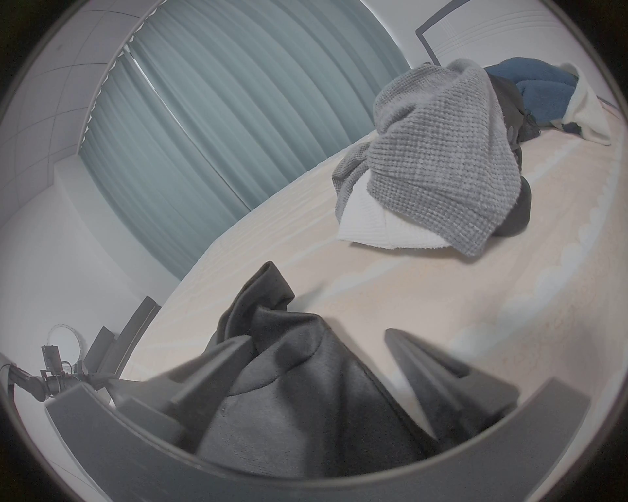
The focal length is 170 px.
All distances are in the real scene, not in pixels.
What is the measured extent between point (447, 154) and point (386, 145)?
1.26 inches

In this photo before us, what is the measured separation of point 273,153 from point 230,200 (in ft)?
1.862

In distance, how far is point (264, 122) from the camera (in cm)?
102.9

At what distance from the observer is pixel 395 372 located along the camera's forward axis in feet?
0.226

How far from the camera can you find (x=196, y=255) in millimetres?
1787

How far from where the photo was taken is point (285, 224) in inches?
14.42

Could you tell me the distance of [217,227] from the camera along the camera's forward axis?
154.5 cm

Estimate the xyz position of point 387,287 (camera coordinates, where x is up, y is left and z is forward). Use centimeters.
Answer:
(-2.4, -5.0, 10.8)

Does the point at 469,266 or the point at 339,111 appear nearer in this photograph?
the point at 469,266

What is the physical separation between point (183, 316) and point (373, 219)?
1.578ft

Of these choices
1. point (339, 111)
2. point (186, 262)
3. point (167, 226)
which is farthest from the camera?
point (186, 262)

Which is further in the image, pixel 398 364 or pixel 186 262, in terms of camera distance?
pixel 186 262

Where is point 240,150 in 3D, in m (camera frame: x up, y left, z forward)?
(0.788, 0.569, 1.149)

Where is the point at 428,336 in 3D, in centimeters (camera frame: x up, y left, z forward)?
(-4.3, -5.9, 7.1)

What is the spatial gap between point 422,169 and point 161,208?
220.7 centimetres

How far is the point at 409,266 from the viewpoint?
0.356 feet

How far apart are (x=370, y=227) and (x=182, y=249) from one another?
2309 millimetres

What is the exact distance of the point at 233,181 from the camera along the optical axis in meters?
1.292

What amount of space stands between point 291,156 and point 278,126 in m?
0.240

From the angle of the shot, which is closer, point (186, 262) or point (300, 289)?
point (300, 289)

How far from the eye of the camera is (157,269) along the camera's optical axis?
5.666ft

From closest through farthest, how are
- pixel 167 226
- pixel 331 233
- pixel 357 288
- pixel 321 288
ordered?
pixel 357 288
pixel 321 288
pixel 331 233
pixel 167 226

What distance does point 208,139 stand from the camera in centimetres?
108.7
